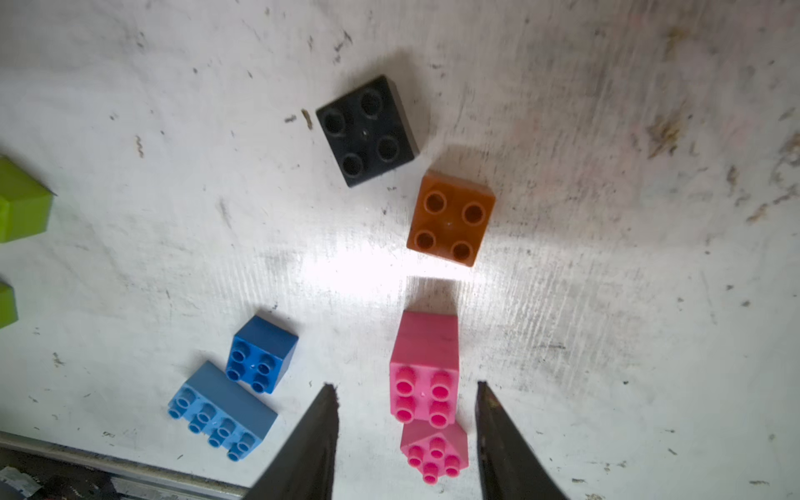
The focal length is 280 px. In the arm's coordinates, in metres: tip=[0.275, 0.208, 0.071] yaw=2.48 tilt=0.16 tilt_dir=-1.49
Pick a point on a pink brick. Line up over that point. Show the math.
Pink brick: at (423, 365)
Where the gripper would land: (422, 297)
Offset right in the picture ~ 0.003 m
Offset up in the picture ~ -0.010 m
Picture right, in the arm's axes = (cos(yaw), sin(yaw)) = (cos(2.48), sin(2.48)) = (-0.789, 0.614)
Picture up, in the arm's axes = (-sin(yaw), cos(yaw)) = (-0.614, -0.789)
Move = offset right * picture right + offset up * picture up = 0.003 * (-0.789, 0.614) + (-0.010) * (-0.614, -0.789) = (0.004, 0.010) m
New position = tip + move = (0.275, 0.208) + (0.004, 0.010) = (0.279, 0.218) m
Length of the move = sqrt(0.004**2 + 0.010**2) = 0.011 m
Lined up to begin with (within 0.02 m)? 0.011 < 0.02, so yes
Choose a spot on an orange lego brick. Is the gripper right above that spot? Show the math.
Orange lego brick: at (454, 202)
Where the gripper would land: (422, 297)
Offset right in the picture ~ 0.013 m
Offset up in the picture ~ 0.056 m
Picture right, in the arm's axes = (cos(yaw), sin(yaw)) = (cos(2.48), sin(2.48)) = (-0.789, 0.614)
Picture up, in the arm's axes = (-sin(yaw), cos(yaw)) = (-0.614, -0.789)
Move = offset right * picture right + offset up * picture up = 0.013 * (-0.789, 0.614) + 0.056 * (-0.614, -0.789) = (-0.045, -0.036) m
New position = tip + move = (0.275, 0.208) + (-0.045, -0.036) = (0.230, 0.172) m
Length of the move = sqrt((-0.045)**2 + (-0.036)**2) = 0.058 m
Lined up (within 0.02 m)? 0.058 >= 0.02, so no
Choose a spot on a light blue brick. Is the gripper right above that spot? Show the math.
Light blue brick: at (223, 412)
Where the gripper would land: (422, 297)
Offset right in the picture ~ -0.132 m
Offset up in the picture ~ -0.083 m
Picture right, in the arm's axes = (cos(yaw), sin(yaw)) = (cos(2.48), sin(2.48)) = (-0.789, 0.614)
Picture up, in the arm's axes = (-sin(yaw), cos(yaw)) = (-0.614, -0.789)
Move = offset right * picture right + offset up * picture up = -0.132 * (-0.789, 0.614) + (-0.083) * (-0.614, -0.789) = (0.155, -0.016) m
New position = tip + move = (0.275, 0.208) + (0.155, -0.016) = (0.430, 0.192) m
Length of the move = sqrt(0.155**2 + (-0.016)**2) = 0.156 m
Lined up (within 0.02 m)? 0.156 >= 0.02, so no
